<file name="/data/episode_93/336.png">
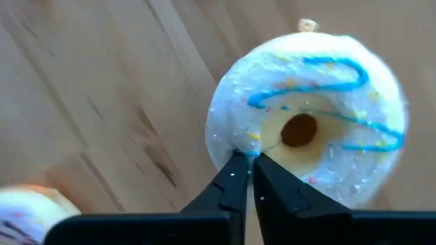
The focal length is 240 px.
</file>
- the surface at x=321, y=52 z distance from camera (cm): 9.4
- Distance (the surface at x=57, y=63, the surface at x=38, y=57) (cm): 1.3
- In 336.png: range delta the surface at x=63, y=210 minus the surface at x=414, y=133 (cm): 3.7
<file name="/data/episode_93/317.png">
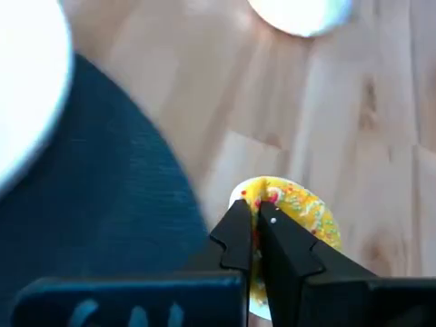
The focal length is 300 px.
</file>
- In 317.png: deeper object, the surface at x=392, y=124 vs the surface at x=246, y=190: surface at x=392, y=124
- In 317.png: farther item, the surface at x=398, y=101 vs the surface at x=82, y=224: surface at x=398, y=101
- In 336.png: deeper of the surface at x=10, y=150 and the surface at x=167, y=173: surface at x=10, y=150
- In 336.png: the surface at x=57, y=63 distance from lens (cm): 14.5
